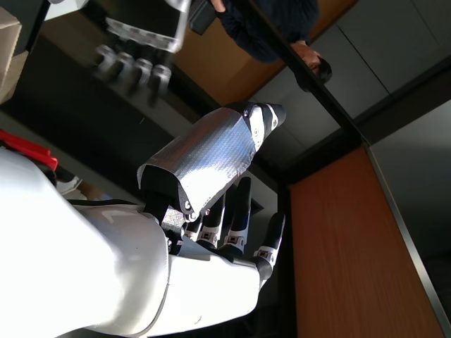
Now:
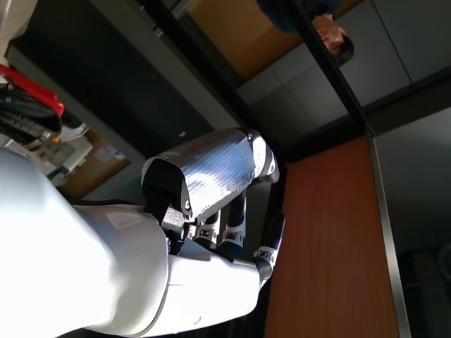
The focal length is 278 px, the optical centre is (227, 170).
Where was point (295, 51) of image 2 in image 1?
[275, 80]
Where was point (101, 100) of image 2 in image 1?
[92, 151]
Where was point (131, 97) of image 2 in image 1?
[122, 144]
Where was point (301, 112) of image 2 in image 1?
[290, 135]
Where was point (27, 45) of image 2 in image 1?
[15, 108]
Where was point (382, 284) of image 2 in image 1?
[415, 292]
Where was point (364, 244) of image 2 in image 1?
[386, 253]
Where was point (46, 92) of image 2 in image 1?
[38, 149]
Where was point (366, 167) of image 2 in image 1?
[369, 175]
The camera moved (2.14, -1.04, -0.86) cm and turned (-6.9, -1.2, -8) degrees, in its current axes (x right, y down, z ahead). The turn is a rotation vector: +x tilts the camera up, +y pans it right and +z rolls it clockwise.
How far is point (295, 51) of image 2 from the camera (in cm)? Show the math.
Same point in image 1: (275, 80)
Lens distortion: small
Corrected for the turn = (275, 80) rotated by (6.9, 1.2, 8) degrees = (299, 49)
Disparity in x = 299 - 295 = 4 px, too small to triangulate
Depth ~ 212.3 cm
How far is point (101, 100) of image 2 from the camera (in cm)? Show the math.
Same point in image 1: (92, 151)
Lens distortion: small
Corrected for the turn = (92, 151) rotated by (6.9, 1.2, 8) degrees = (103, 99)
Disparity in x = 103 - 101 = 2 px, too small to triangulate
Depth ~ 274.1 cm
